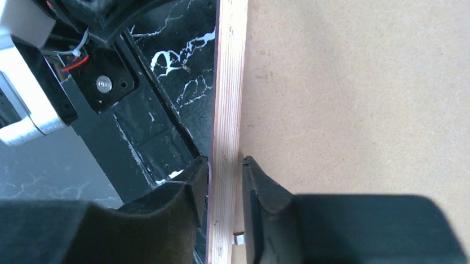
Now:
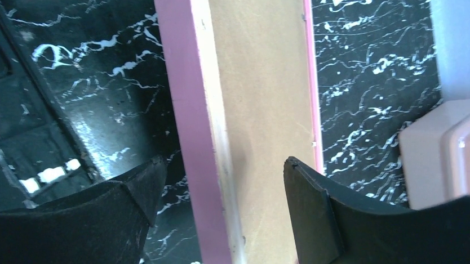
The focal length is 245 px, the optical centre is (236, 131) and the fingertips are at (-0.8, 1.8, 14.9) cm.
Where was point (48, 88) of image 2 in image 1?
[166, 95]
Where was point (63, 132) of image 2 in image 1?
[182, 136]
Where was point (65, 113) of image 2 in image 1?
[180, 117]
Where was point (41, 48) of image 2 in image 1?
[156, 57]
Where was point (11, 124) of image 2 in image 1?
[144, 131]
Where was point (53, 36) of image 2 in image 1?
[163, 42]
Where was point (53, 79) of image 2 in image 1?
[168, 85]
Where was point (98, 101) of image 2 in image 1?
[208, 101]
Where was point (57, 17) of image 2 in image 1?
[164, 21]
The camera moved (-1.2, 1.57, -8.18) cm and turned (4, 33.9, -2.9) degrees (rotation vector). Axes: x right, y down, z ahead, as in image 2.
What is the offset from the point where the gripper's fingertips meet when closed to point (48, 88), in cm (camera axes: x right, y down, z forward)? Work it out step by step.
In image 1: (166, 95)
Lens distortion: small
Corrected for the turn = (166, 95) rotated by (-4, -33.9, 2.9) degrees = (-49, 90)
Shift in x = -49 - 48 = -97 px
Pixels from centre = -49 - 236 = -285 px
Depth = (focal length * move right - pixels from centre * move ahead) / shift = (245 * (-1.2) - (-285) * (-8.18)) / (-97) = (-294 - 2331.3) / (-97) = -2625.3 / (-97) = 27.1 cm
Right of the camera: about -21.0 cm
Down from the camera: about -4.8 cm
Offset = (right, down, depth) - fingertips = (-21.0, -4.8, 27.1) - (-0.8, 1.8, 14.9) = (-20.2, -6.6, 12.2) cm
Between the fingers? no
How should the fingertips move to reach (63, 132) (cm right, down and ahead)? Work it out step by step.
In image 1: (182, 136)
Lens distortion: small
Corrected for the turn = (182, 136) rotated by (-4, -33.9, 2.9) degrees = (-22, 151)
Shift in x = -22 - 63 = -85 px
Pixels from centre = -22 - 236 = -258 px
Depth = (focal length * move right - pixels from centre * move ahead) / shift = (245 * (-1.2) - (-258) * (-8.18)) / (-85) = (-294 - 2110.44) / (-85) = -2404.44 / (-85) = 28.3 cm
Right of the camera: about -20.2 cm
Down from the camera: about 0.0 cm
Offset = (right, down, depth) - fingertips = (-20.2, 0.0, 28.3) - (-0.8, 1.8, 14.9) = (-19.4, -1.8, 13.4) cm
Between the fingers? no
